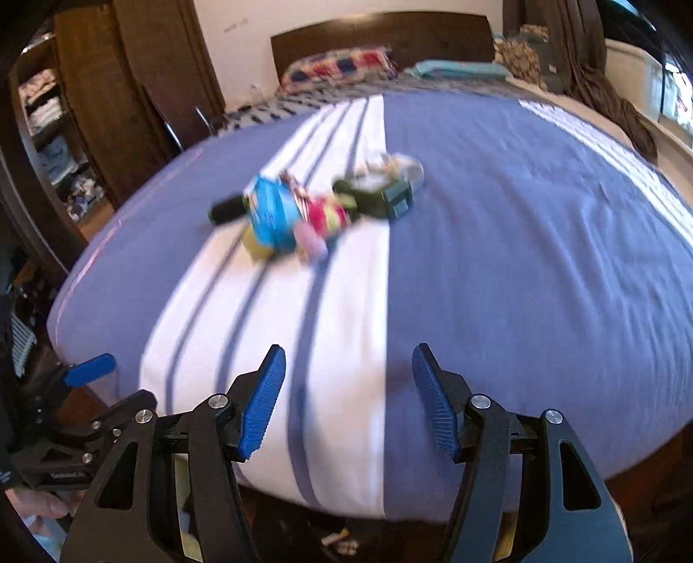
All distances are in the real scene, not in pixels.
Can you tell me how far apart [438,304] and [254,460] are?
148 millimetres

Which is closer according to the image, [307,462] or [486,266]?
[307,462]

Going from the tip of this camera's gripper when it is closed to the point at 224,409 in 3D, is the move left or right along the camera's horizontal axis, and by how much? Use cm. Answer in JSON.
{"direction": "left", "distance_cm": 3.9}

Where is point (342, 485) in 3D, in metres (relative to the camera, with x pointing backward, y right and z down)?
(-0.119, -0.002, 0.112)

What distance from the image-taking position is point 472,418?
6.9 centimetres

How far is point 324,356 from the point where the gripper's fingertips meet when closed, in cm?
2.1

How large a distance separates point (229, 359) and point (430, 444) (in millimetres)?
129

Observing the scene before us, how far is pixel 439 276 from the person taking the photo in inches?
6.42

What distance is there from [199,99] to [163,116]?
46.3cm

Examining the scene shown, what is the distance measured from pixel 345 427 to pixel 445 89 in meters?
1.054

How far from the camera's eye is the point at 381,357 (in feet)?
0.450

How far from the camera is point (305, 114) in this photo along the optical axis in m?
0.681

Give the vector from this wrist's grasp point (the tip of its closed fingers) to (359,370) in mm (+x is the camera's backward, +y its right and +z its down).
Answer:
(-6, 6, 8)

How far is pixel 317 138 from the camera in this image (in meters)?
0.451

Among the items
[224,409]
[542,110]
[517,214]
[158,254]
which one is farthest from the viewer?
[542,110]

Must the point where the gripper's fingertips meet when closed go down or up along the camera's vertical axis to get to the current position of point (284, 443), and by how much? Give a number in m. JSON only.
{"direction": "down", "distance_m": 0.051}

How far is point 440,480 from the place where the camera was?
0.345 ft

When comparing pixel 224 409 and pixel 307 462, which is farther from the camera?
pixel 307 462

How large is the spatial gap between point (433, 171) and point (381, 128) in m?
0.218

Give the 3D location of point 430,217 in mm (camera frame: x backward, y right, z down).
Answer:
(-208, 70, -56)

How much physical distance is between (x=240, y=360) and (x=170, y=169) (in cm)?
78.9

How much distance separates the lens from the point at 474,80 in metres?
0.945

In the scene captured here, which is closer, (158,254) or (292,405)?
(292,405)

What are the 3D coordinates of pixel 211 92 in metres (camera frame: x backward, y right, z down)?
(-1.468, -1.045, -1.499)

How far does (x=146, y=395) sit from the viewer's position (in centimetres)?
12.1

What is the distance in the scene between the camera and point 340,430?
0.122 m

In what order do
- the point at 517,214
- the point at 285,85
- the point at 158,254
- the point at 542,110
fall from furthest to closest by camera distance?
the point at 285,85 > the point at 542,110 > the point at 158,254 > the point at 517,214
